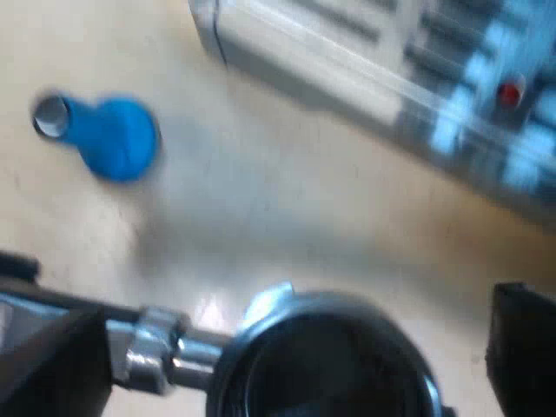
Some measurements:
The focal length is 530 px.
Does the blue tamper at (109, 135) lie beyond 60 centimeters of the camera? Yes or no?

no

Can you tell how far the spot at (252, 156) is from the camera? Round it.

Roughly 32 centimeters.

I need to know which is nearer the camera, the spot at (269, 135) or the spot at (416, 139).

The spot at (416, 139), by the look of it.

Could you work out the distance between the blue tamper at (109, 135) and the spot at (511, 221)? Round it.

Around 22 centimeters, point to point.

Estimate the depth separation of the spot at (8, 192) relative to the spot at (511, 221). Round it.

About 7 centimeters.

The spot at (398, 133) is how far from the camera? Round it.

25 centimeters or so.

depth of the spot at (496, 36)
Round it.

23 centimeters or so.

